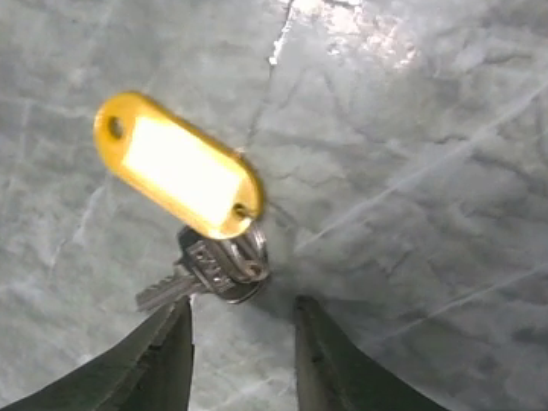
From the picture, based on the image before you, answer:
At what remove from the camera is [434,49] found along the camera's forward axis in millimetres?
108

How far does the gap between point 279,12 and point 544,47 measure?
49mm

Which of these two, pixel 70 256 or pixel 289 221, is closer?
pixel 289 221

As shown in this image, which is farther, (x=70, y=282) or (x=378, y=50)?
(x=70, y=282)

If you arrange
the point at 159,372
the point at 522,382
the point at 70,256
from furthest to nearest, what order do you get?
the point at 70,256 > the point at 522,382 > the point at 159,372

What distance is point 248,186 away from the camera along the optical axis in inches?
5.48

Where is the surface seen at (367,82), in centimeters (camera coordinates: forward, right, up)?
(11.7, 1.8, 2.4)

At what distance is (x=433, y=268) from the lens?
0.418ft

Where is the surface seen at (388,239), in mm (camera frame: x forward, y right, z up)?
(130, 25, -7)

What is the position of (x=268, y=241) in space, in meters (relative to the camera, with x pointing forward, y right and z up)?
(0.146, -0.001, -0.009)

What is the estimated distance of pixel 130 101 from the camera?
0.482 ft

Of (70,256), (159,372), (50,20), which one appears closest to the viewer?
(159,372)

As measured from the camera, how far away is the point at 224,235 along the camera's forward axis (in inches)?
5.79

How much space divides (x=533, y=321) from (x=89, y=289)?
0.134 meters

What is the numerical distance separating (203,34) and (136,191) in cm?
5.1

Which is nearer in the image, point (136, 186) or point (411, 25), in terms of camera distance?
point (411, 25)

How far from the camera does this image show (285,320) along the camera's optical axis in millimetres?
155

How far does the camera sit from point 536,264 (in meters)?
0.116

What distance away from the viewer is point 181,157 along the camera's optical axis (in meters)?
0.144

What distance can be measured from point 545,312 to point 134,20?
10.9 cm

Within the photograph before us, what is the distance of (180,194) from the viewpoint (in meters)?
0.148

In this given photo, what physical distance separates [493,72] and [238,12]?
0.052 m

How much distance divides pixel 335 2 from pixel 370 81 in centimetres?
1.6
